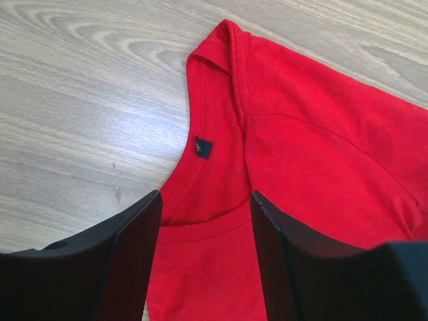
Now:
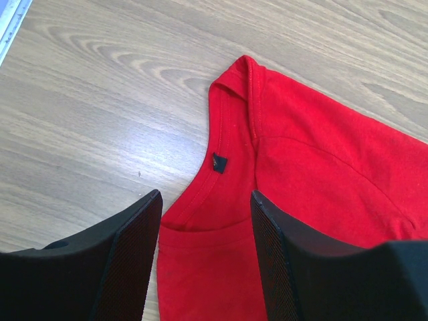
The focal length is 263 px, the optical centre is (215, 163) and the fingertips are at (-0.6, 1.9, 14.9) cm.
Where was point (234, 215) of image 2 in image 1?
[223, 204]
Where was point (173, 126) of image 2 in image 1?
[148, 108]
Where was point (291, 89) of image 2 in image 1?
[281, 58]
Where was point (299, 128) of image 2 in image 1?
[291, 102]
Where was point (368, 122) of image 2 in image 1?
[368, 91]
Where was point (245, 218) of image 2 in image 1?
[235, 206]
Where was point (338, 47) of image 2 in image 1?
[333, 4]
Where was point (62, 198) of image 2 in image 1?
[28, 198]
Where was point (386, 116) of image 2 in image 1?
[388, 83]
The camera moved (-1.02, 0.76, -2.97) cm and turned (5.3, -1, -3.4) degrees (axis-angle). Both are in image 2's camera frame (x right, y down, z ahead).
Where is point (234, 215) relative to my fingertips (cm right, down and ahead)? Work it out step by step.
Same point in image 1: (223, 204)
Lens distortion: small
Without the rotation = (223, 204) rotated by (-5.3, 1, 3.4) degrees = (225, 230)
Disparity in y = 230 - 215 = 15 px
Pixels from centre = 230 - 163 = 67 px
Depth = (focal length × move down - pixels from centre × move ahead) / disparity = (263 × 0.76 - 67 × (-2.97)) / 15 = (199.88 - (-198.99)) / 15 = 398.87 / 15 = 26.6 cm
Right of the camera = (x - centre x) × depth / focal length = (234 - 215) × 26.6 / 263 = 1.9 cm
Down from the camera = (y - centre y) × depth / focal length = (215 - 163) × 26.6 / 263 = 5.3 cm
From the fingertips = (right, down, depth) - fingertips = (1.9, 5.3, 26.6) - (-0.6, 1.9, 14.9) = (2.5, 3.4, 11.7) cm
Would the fingertips close on that exact spot? no
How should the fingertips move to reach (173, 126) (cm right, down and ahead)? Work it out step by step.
Same point in image 1: (148, 108)
Lens distortion: small
Without the rotation = (148, 108) rotated by (-5.3, 1, 3.4) degrees = (156, 129)
Disparity in x = 156 - 173 = -17 px
Pixels from centre = 156 - 215 = -59 px
Depth = (focal length × move right - pixels from centre × move ahead) / disparity = (263 × (-1.02) - (-59) × (-2.97)) / (-17) = (-268.26 - 175.23) / (-17) = -443.49 / (-17) = 26.1 cm
Right of the camera = (x - centre x) × depth / focal length = (173 - 215) × 26.1 / 263 = -4.2 cm
Down from the camera = (y - centre y) × depth / focal length = (126 - 163) × 26.1 / 263 = -3.7 cm
From the fingertips = (right, down, depth) - fingertips = (-4.2, -3.7, 26.1) - (-0.6, 1.9, 14.9) = (-3.6, -5.6, 11.2) cm
Would the fingertips close on that exact spot? no
